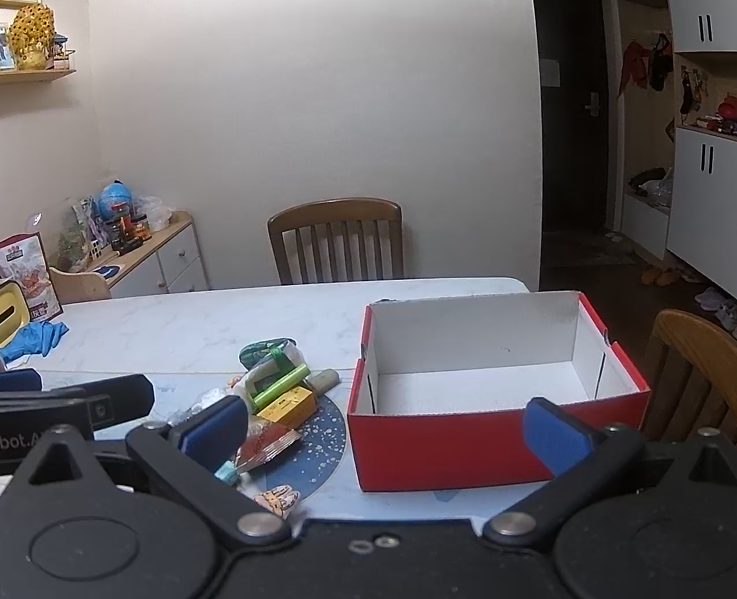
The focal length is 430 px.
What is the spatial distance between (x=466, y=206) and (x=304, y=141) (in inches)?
22.66

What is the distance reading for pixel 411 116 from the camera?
1.262m

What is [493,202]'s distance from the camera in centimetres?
135.2

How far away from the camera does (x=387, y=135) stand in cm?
129.6

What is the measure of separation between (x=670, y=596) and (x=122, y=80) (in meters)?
1.751

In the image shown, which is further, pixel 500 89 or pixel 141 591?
pixel 500 89

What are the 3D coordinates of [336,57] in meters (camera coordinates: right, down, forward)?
(-0.114, -0.759, 1.195)

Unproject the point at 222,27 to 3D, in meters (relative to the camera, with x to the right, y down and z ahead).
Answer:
(-0.504, -0.896, 1.154)

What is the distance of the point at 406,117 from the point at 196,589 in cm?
137.3

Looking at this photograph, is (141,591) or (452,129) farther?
(452,129)

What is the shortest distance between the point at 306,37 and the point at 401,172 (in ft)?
1.807

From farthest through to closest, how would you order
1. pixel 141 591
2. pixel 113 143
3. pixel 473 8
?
pixel 113 143 > pixel 473 8 > pixel 141 591

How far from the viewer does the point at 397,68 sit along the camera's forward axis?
46.98 inches

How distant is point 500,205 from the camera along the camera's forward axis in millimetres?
1353

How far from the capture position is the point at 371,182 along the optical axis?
4.480 ft

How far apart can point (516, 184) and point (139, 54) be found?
1.415 metres

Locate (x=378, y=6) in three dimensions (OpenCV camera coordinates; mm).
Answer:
(10, -906, 1098)

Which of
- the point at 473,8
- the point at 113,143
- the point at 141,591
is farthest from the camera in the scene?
the point at 113,143

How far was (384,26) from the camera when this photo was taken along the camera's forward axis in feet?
3.706

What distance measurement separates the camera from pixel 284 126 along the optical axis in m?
1.305

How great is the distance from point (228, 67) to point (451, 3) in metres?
0.746

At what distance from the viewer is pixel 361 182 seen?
1368mm

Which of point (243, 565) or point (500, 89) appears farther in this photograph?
point (500, 89)
